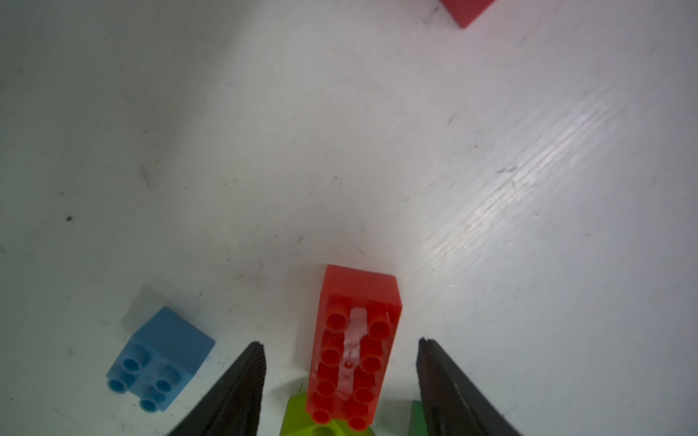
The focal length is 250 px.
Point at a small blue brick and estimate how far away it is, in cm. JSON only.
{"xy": [160, 358], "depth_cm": 10.8}
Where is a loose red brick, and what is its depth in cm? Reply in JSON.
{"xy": [357, 351], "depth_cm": 9.9}
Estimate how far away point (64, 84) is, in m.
0.094
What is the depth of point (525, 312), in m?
0.110
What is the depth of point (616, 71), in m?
0.081
